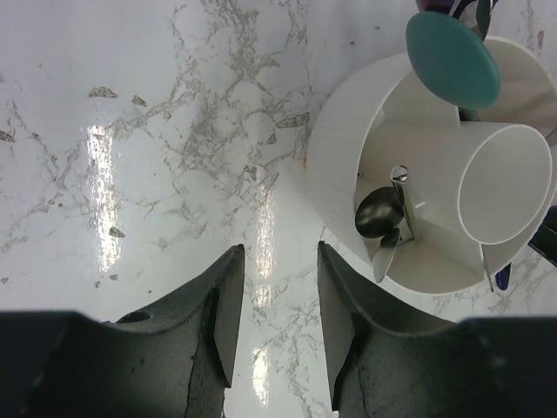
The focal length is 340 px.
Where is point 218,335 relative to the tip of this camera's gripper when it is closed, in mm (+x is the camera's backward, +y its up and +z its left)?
(62, -14, 15)

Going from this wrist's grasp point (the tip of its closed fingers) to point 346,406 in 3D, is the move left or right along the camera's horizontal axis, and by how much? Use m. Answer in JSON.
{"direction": "right", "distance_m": 0.017}

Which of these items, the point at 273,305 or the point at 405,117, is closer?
the point at 405,117

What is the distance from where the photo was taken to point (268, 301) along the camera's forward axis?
28.8cm

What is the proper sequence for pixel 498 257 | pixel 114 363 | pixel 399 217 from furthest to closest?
1. pixel 498 257
2. pixel 399 217
3. pixel 114 363

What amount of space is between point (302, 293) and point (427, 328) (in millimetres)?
236

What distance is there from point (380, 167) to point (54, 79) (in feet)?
0.68

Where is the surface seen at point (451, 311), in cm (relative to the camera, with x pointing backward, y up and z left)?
(-35.9, -10.7, -17.7)

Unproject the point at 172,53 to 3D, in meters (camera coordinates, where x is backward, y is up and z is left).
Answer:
(-0.216, 0.100, 0.071)

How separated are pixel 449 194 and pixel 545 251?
0.691 feet

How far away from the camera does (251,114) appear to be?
0.24 m

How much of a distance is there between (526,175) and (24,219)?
0.985 ft

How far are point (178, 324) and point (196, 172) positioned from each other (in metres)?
0.19

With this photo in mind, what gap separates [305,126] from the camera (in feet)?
0.84

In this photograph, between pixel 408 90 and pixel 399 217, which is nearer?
pixel 399 217

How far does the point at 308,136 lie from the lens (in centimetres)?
25.9

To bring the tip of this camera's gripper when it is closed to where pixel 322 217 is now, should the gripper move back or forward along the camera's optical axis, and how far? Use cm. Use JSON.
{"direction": "forward", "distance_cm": 8.8}

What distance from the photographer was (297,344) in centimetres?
30.9

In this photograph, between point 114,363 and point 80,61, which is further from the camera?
point 80,61

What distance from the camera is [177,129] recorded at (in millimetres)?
229

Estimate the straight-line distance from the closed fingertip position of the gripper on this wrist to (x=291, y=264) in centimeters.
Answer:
13.8

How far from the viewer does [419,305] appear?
343mm

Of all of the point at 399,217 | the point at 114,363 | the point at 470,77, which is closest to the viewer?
the point at 114,363

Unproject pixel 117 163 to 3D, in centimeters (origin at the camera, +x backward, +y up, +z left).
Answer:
(-22.4, 3.1, 11.0)

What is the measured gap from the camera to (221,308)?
91mm

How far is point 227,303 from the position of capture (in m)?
0.10

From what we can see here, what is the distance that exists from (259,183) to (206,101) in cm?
6.9
